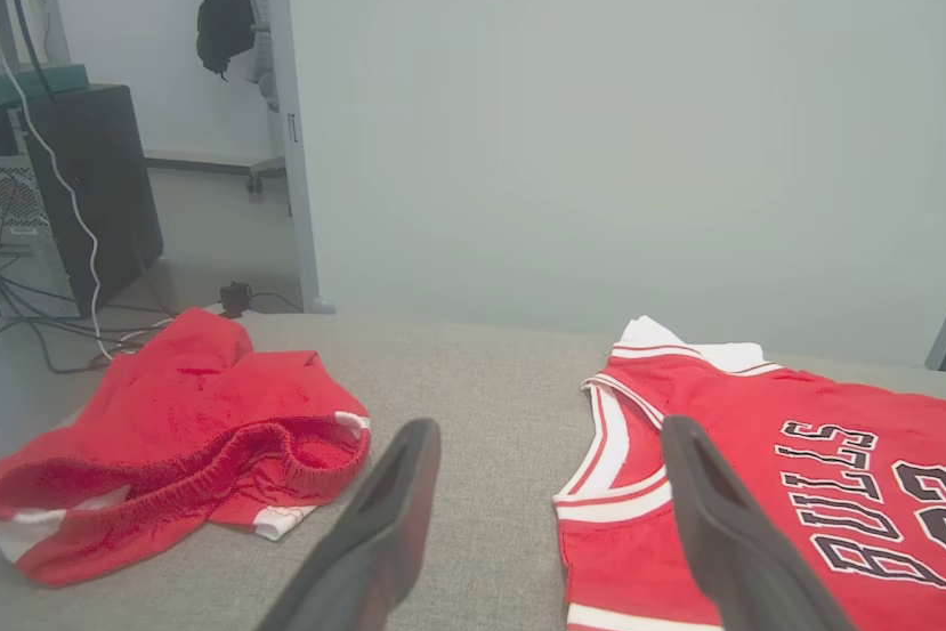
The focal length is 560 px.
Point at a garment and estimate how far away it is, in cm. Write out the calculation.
Pixel: (180, 418)
Endpoints: (39, 581), (315, 354)
Apparent span = √((315 − 39)² + (581 − 354)²) = 357 px
Real span ≈ 20.9 cm
Distance from the camera = focal length × real span ÷ apparent span = 560 × 20.9 ÷ 357 = 32.8 cm
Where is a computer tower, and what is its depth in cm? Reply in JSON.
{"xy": [8, 195], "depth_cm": 111.6}
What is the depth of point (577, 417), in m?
0.411
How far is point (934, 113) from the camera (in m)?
0.713
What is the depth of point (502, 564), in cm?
29.0
